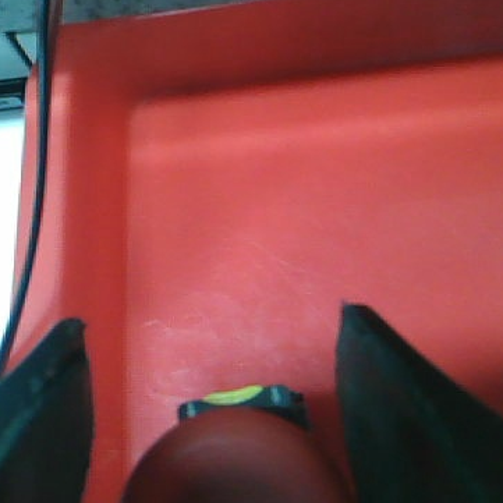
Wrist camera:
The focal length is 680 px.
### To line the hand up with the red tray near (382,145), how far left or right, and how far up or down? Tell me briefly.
Just 2.0 inches to the right and 0.2 inches up.

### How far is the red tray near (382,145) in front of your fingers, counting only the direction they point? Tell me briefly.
4.2 inches more.

